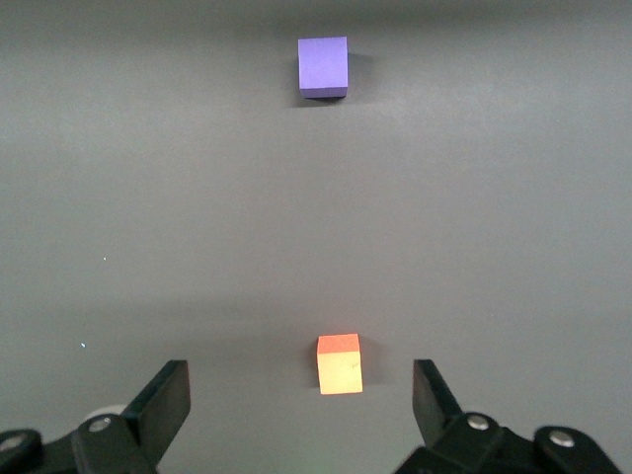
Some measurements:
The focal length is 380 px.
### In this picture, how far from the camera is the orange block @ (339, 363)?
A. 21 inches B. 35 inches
A. 21 inches

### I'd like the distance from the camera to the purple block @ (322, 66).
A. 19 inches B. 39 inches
A. 19 inches

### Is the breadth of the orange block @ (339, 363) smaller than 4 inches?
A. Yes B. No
A. Yes

